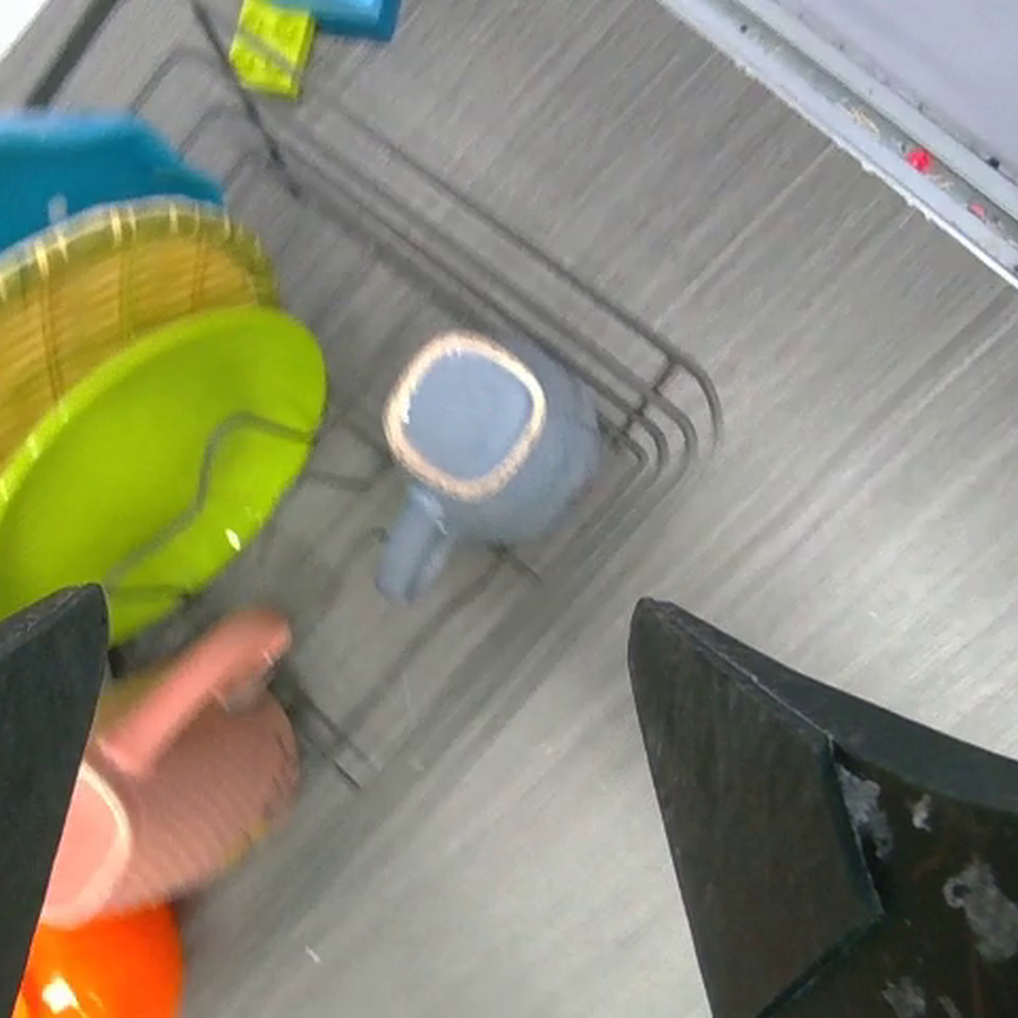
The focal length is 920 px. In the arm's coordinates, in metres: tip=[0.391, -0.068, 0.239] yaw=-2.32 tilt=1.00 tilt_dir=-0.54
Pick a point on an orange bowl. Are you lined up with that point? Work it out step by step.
Orange bowl: pixel (107, 966)
Going straight down, the gripper lands at: (547, 602)
Offset right in the image ≈ -0.159 m
Offset up in the image ≈ -0.137 m
Image right, in the arm's axes = (cos(yaw), sin(yaw)) = (cos(-2.32), sin(-2.32)) = (-0.681, -0.732)
Image up, in the arm's axes = (-sin(yaw), cos(yaw)) = (0.732, -0.681)
Move = offset right × image right + offset up × image up = -0.159 × (-0.681, -0.732) + (-0.137) × (0.732, -0.681) = (0.008, 0.210) m
New position = tip + move = (0.391, -0.068) + (0.008, 0.210) = (0.399, 0.142) m
Length of the move = √(0.008² + 0.210²) = 0.210 m
Lined up (within 0.02 m)? 0.210 ≥ 0.02, so no
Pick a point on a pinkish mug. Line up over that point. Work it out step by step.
Pinkish mug: pixel (189, 775)
Going straight down, the gripper lands at: (547, 602)
Offset right in the image ≈ -0.105 m
Offset up in the image ≈ -0.056 m
Image right, in the arm's axes = (cos(yaw), sin(yaw)) = (cos(-2.32), sin(-2.32)) = (-0.681, -0.732)
Image up, in the arm's axes = (-sin(yaw), cos(yaw)) = (0.732, -0.681)
Move = offset right × image right + offset up × image up = -0.105 × (-0.681, -0.732) + (-0.056) × (0.732, -0.681) = (0.031, 0.115) m
New position = tip + move = (0.391, -0.068) + (0.031, 0.115) = (0.422, 0.047) m
Length of the move = √(0.031² + 0.115²) = 0.119 m
Lined up before the move (within 0.02 m)? 0.119 ≥ 0.02, so no
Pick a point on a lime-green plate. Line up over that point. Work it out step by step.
Lime-green plate: pixel (94, 518)
Going straight down, the gripper lands at: (547, 602)
Offset right in the image ≈ -0.133 m
Offset up in the image ≈ 0.027 m
Image right, in the arm's axes = (cos(yaw), sin(yaw)) = (cos(-2.32), sin(-2.32)) = (-0.681, -0.732)
Image up, in the arm's axes = (-sin(yaw), cos(yaw)) = (0.732, -0.681)
Move = offset right × image right + offset up × image up = -0.133 × (-0.681, -0.732) + 0.027 × (0.732, -0.681) = (0.110, 0.079) m
New position = tip + move = (0.391, -0.068) + (0.110, 0.079) = (0.501, 0.011) m
Length of the move = √(0.110² + 0.079²) = 0.135 m
Lined up before the move (within 0.02 m)? 0.135 ≥ 0.02, so no
